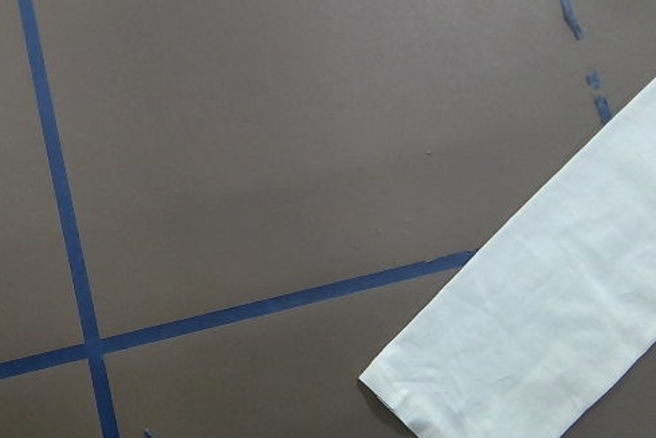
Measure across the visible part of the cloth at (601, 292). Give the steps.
Actual size ≈ 12.8 cm
Edge pixels: (518, 212), (652, 341)
Size in pixels = √((652 - 518)² + (341 - 212)²) = 186 px
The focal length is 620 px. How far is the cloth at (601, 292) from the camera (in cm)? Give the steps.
Distance = focal length × actual size / size in pixels = 620 × 12.8 / 186 = 42.7 cm
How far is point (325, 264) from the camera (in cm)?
42.7
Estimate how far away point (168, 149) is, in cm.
43.4
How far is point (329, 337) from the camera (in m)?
0.417
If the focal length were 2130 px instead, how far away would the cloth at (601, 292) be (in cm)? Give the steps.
Distance = focal length × actual size / size in pixels = 2130 × 12.8 / 186 = 146.6 cm
